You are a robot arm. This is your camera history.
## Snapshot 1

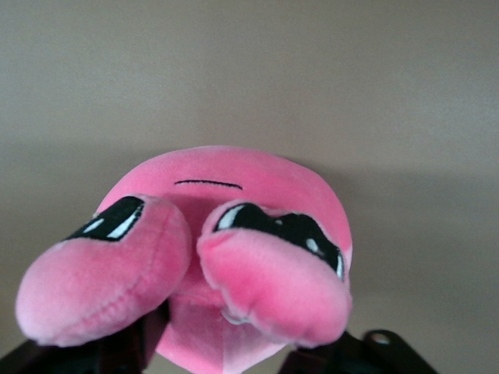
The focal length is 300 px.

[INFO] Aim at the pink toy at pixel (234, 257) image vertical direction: Up.
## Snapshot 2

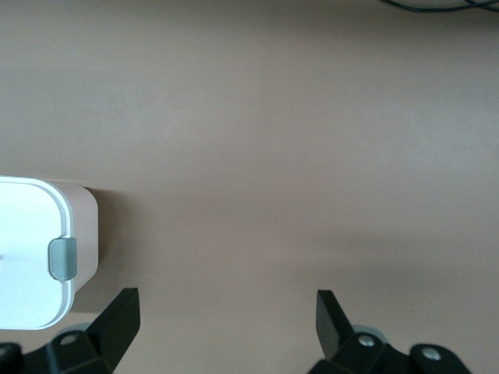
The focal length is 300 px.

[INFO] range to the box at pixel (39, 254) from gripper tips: 42.2cm.
